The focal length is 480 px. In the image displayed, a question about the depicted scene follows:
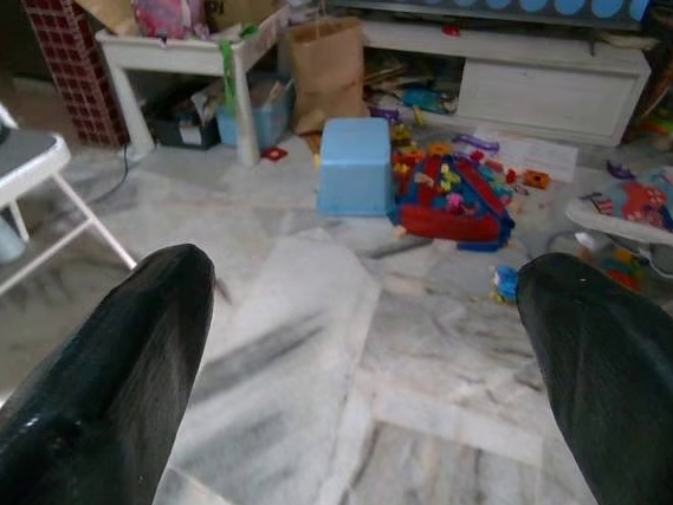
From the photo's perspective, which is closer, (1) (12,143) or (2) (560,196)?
(1) (12,143)

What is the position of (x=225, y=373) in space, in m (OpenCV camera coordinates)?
(-0.229, 0.248, 0.986)

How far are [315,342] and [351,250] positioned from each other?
1.023ft

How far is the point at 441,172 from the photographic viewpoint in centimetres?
147.1

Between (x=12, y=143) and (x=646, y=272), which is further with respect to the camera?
(x=646, y=272)

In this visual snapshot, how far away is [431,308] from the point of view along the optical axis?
3.663 feet

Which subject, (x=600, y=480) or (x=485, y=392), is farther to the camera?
(x=485, y=392)

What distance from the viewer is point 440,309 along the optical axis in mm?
1113

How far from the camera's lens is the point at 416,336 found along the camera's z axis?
105.6cm

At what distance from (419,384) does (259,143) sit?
39.27 inches

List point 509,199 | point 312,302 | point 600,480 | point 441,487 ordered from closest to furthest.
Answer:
point 600,480
point 441,487
point 312,302
point 509,199

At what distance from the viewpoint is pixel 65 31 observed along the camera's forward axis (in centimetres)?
143.8

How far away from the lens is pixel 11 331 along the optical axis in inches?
41.65

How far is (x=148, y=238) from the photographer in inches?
51.45

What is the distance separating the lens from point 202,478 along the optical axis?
2.733 ft

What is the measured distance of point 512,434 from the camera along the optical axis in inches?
35.17

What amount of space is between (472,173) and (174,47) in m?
0.961

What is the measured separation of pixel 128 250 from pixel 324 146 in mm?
605

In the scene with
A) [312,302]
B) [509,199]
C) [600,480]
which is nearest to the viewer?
[600,480]

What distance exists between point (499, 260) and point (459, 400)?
43.0cm

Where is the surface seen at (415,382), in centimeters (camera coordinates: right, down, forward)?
(15.8, 26.1, 97.3)

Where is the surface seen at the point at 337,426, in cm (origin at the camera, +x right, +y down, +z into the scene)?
(0.1, 32.6, 90.6)
